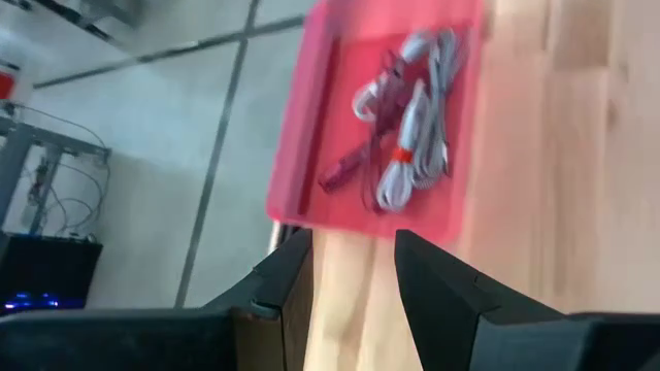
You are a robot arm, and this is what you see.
Question: Report the depth value at the pink tray at column 356, row 29. I need it in mm.
Answer: 395 mm.

